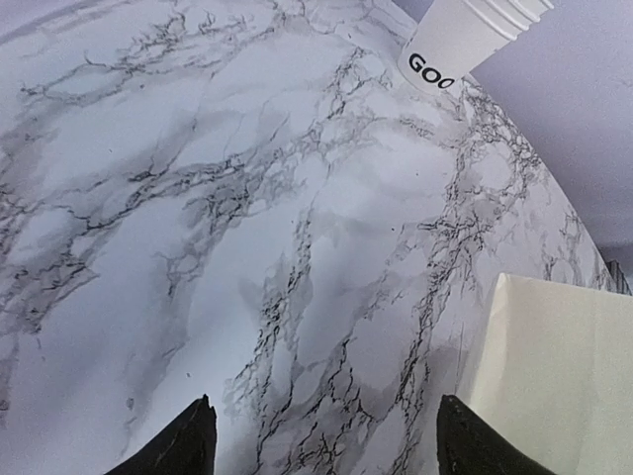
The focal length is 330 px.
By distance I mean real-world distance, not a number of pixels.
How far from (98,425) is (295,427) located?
102 millimetres

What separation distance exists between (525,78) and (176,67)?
1.577ft

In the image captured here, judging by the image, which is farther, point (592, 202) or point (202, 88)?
point (592, 202)

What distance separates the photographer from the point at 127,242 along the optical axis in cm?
15.6

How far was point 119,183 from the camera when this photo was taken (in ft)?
0.54

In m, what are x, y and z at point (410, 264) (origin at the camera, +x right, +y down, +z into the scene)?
(0.062, 0.014, 0.229)

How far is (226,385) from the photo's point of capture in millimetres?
154

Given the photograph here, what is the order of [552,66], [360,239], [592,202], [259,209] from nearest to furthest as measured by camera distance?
1. [259,209]
2. [360,239]
3. [552,66]
4. [592,202]

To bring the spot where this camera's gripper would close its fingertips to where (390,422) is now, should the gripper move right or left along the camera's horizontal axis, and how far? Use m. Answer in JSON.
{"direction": "right", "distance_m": 0.040}

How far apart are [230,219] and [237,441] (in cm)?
12.1

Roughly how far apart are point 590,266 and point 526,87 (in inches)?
11.28

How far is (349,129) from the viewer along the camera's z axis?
0.820ft

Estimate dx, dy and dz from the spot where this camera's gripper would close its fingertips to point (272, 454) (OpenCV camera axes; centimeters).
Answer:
(-2.7, 5.6, 5.6)

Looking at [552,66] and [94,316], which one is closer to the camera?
[94,316]

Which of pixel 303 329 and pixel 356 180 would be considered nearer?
pixel 303 329

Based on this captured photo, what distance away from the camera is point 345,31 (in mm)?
304

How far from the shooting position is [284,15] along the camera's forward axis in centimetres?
27.5

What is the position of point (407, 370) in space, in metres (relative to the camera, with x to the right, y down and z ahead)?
(0.055, 0.081, 0.199)

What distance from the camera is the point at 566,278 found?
0.33m

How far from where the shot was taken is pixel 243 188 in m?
0.20

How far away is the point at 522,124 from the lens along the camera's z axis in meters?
0.45

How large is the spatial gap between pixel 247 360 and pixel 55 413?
10.6 cm

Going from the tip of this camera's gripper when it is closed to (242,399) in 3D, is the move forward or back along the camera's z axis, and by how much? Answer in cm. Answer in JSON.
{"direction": "forward", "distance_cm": 6.2}

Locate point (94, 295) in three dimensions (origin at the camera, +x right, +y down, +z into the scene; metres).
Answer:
(-0.115, 0.026, 0.140)

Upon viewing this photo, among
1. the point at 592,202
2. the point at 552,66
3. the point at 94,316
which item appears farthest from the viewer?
the point at 592,202

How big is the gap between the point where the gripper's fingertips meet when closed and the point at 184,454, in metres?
0.04

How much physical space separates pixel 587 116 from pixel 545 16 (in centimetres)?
16.3
